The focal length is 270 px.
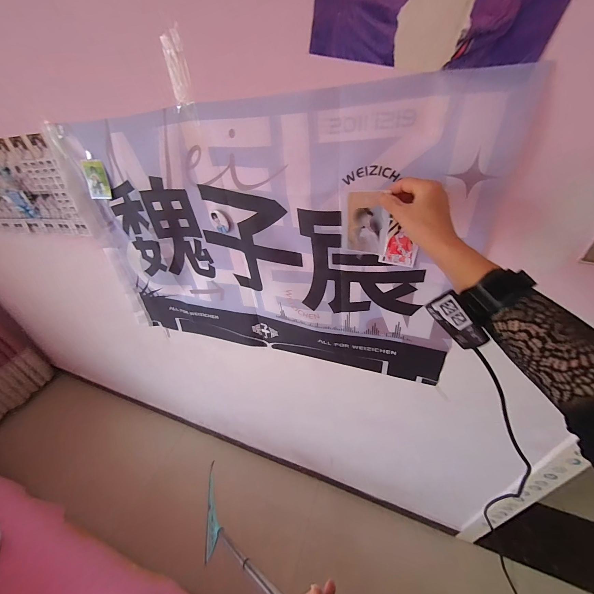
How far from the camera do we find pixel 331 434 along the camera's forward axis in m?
1.256

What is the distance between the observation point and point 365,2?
0.341 meters

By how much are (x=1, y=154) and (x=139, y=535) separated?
1.729 metres

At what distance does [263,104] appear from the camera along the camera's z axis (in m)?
0.456

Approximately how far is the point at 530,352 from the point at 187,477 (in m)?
1.828

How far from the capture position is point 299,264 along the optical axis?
617 millimetres

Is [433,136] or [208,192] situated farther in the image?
[208,192]

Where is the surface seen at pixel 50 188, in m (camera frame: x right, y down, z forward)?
(-0.729, -0.321, 0.800)

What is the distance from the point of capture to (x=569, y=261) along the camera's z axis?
421mm

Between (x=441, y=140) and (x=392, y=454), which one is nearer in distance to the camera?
(x=441, y=140)

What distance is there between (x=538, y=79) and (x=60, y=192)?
1088 millimetres

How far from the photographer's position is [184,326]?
0.960 metres

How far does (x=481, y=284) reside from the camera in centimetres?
30.5

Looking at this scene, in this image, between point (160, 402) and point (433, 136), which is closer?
point (433, 136)

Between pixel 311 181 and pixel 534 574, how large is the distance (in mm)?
1572

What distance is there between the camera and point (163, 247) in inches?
28.91

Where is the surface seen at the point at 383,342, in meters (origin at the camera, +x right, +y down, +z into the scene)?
(0.214, 0.114, 0.672)

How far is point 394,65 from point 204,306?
2.402 ft

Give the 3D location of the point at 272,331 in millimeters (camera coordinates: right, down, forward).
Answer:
(-73, 104, 807)

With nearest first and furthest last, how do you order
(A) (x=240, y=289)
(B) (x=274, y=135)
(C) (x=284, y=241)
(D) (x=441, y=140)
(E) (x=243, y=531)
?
(D) (x=441, y=140) → (B) (x=274, y=135) → (C) (x=284, y=241) → (A) (x=240, y=289) → (E) (x=243, y=531)

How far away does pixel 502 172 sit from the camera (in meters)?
0.383

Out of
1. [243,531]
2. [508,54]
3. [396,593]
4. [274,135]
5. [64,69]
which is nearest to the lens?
[508,54]

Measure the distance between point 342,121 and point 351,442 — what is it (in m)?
1.275
